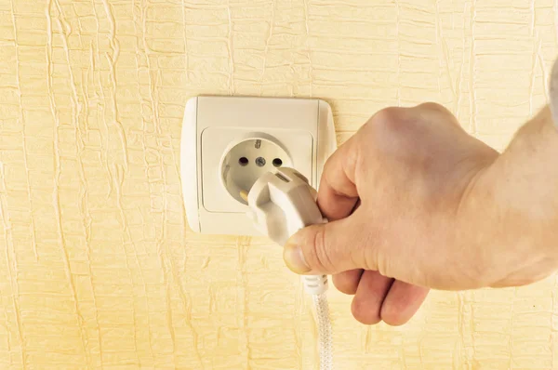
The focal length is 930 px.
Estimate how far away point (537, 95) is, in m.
0.487
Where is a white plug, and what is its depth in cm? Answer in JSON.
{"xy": [285, 212], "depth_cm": 45.5}
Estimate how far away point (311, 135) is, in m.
0.492
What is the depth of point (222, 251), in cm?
54.2
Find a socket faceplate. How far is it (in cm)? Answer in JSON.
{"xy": [234, 130], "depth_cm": 49.7}
